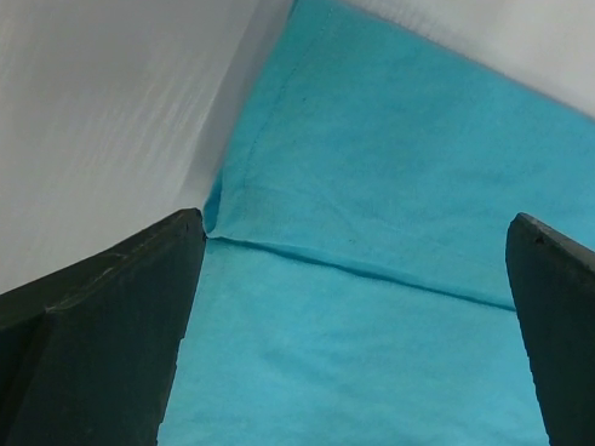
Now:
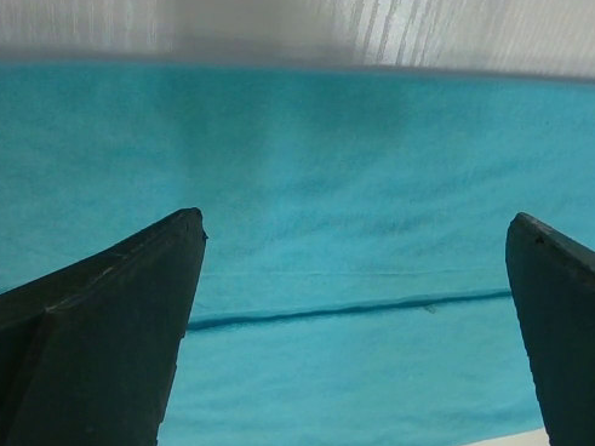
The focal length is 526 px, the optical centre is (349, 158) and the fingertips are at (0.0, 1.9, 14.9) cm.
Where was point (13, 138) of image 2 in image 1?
[344, 69]
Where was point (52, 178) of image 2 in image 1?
[344, 109]
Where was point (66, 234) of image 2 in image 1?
[324, 158]
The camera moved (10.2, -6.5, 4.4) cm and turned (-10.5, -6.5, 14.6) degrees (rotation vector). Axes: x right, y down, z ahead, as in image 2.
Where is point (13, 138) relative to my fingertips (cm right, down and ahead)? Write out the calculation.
Match in image 1: (344, 69)
Lens distortion: small
With the camera's turn undone = (344, 69) rotated by (10.5, 6.5, -14.6) degrees = (368, -37)
Parallax in x = 368 - 13 = 355 px
Pixels from centre = 368 - 349 = 19 px
Depth = (focal length · move right - pixels from centre · move ahead) / parallax = (526 · 10.2 - 19 · 4.4) / 355 = (5365.2 - 83.6) / 355 = 5281.6 / 355 = 14.9 cm
Right of the camera = (x - centre x) · depth / focal length = (13 - 349) · 14.9 / 526 = -9.5 cm
Down from the camera = (y - centre y) · depth / focal length = (138 - 158) · 14.9 / 526 = -0.6 cm
Offset = (right, down, depth) - fingertips = (-9.5, -0.6, 14.9) - (0.0, 1.9, 14.9) = (-9.5, -2.5, 0.0) cm
Would closing now pinch that exact spot? no
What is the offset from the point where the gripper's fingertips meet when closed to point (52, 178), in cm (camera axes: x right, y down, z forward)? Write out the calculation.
Match in image 1: (344, 109)
Lens distortion: small
With the camera's turn undone = (344, 109) rotated by (10.5, 6.5, -14.6) degrees = (379, 5)
Parallax in x = 379 - 52 = 327 px
Pixels from centre = 379 - 349 = 30 px
Depth = (focal length · move right - pixels from centre · move ahead) / parallax = (526 · 10.2 - 30 · 4.4) / 327 = (5365.2 - 132) / 327 = 5233.2 / 327 = 16.0 cm
Right of the camera = (x - centre x) · depth / focal length = (52 - 349) · 16.0 / 526 = -9.0 cm
Down from the camera = (y - centre y) · depth / focal length = (178 - 158) · 16.0 / 526 = 0.6 cm
Offset = (right, down, depth) - fingertips = (-9.0, 0.6, 16.0) - (0.0, 1.9, 14.9) = (-9.0, -1.3, 1.1) cm
Would closing now pinch that exact spot? no
